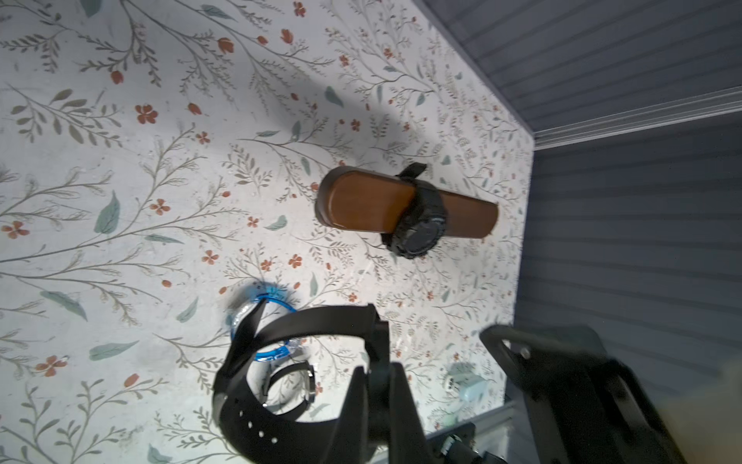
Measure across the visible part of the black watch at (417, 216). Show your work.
Real size ≈ 6.6 cm
Edge pixels: (406, 257), (427, 182)
Size in pixels = √((427 − 406)² + (257 − 182)²) = 78 px
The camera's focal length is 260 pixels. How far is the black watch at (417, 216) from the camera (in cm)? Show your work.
Distance = focal length × real size / size in pixels = 260 × 6.6 / 78 = 22.0 cm
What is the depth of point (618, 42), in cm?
47.9
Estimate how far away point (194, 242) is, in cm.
26.2
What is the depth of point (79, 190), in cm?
21.2
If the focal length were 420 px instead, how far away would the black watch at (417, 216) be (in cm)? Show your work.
Distance = focal length × real size / size in pixels = 420 × 6.6 / 78 = 35.5 cm
